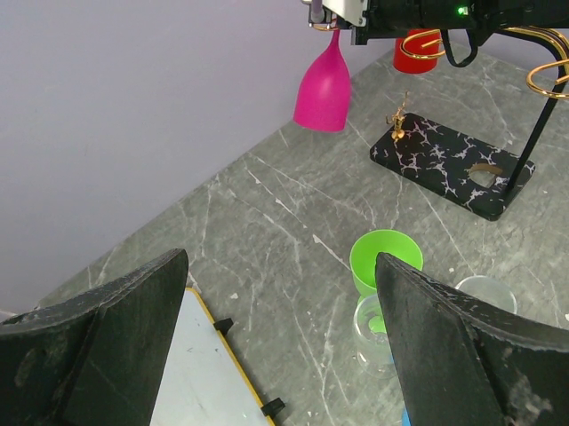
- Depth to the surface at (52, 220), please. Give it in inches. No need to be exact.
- Relative to the camera, the surface at (52, 220) sits at a depth of 24 in.
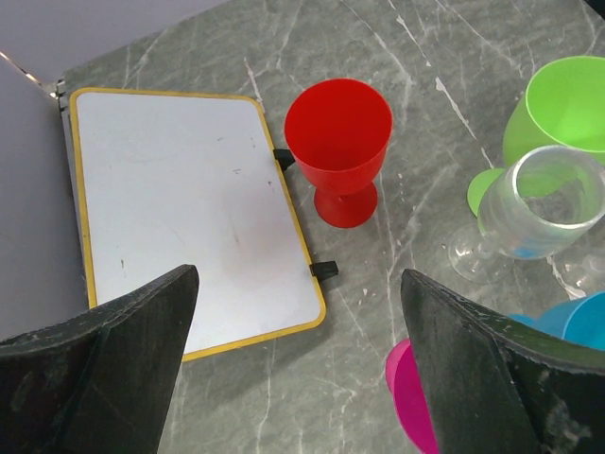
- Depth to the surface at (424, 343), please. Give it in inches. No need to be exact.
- Relative to the camera, the surface at (424, 343) sits at a depth of 5 in.
